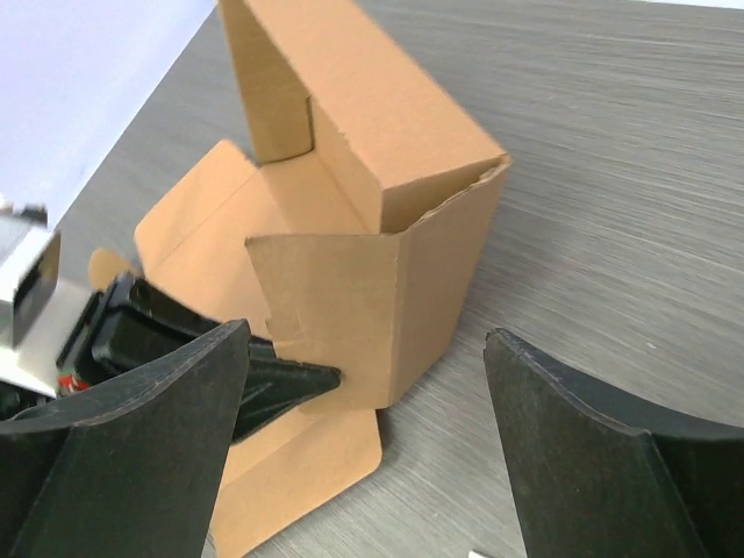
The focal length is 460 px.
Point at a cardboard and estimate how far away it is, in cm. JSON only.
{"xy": [342, 244], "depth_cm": 18.5}
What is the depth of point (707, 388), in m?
0.27
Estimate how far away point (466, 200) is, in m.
0.19
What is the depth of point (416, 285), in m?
0.22
